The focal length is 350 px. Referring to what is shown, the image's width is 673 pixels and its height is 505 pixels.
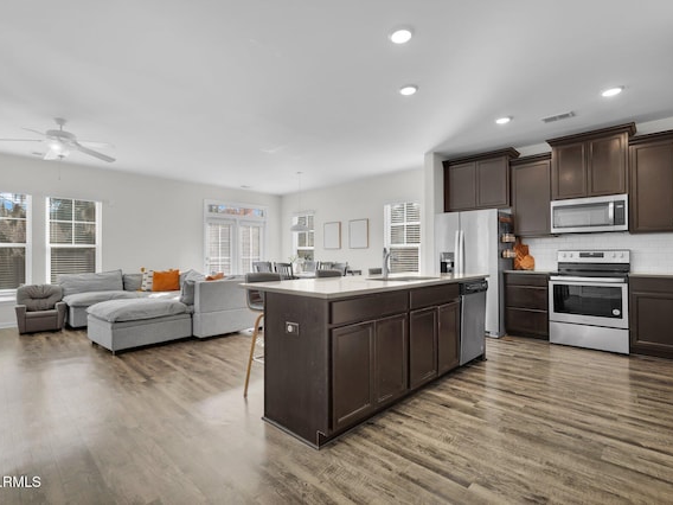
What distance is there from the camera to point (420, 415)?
8.40 feet

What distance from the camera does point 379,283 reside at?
2685mm

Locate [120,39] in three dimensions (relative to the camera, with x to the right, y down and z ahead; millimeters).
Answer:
(-1603, -1572, 2570)

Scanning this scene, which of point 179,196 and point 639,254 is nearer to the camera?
point 639,254

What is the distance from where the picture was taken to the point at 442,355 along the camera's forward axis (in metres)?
3.21

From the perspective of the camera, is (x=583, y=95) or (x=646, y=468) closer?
(x=646, y=468)

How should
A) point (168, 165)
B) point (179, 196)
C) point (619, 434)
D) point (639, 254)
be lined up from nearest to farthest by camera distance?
point (619, 434) → point (639, 254) → point (168, 165) → point (179, 196)

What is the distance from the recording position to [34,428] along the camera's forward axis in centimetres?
229

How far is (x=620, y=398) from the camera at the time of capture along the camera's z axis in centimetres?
288

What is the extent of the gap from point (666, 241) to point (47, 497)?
240 inches

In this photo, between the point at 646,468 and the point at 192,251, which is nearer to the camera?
the point at 646,468

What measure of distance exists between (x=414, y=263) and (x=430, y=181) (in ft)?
6.24

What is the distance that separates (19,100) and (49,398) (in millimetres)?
2988

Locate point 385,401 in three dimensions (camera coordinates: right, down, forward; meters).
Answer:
(0.35, 1.06, 2.53)

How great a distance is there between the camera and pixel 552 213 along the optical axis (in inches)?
189

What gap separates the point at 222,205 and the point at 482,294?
646cm

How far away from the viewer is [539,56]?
2.89 meters

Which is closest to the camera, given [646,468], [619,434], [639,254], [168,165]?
[646,468]

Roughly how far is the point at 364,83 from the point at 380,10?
3.33 feet

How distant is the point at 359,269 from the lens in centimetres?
775

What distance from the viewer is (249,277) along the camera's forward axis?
3.28 metres

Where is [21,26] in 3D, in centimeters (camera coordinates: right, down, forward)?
(-221, -159, 242)

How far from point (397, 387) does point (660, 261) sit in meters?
3.97
